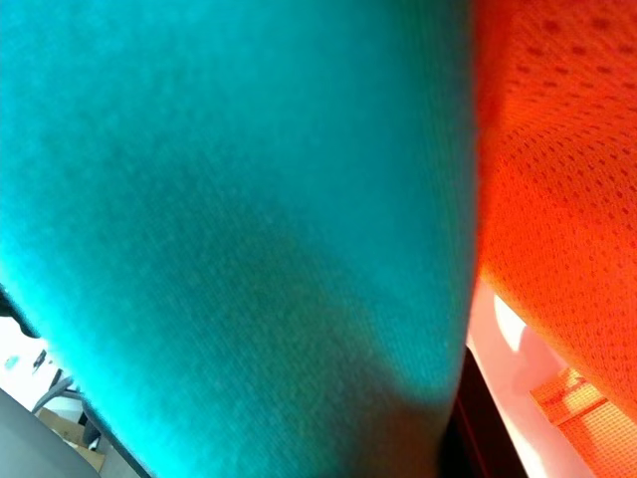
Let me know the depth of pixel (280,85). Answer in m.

0.044 metres

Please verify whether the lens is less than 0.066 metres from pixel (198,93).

Yes

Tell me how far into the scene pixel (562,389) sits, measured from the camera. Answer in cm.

17.5 centimetres

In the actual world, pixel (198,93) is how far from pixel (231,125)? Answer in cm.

0.5 centimetres

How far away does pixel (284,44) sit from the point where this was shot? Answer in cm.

4.2 centimetres

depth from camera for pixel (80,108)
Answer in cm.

4.0 centimetres

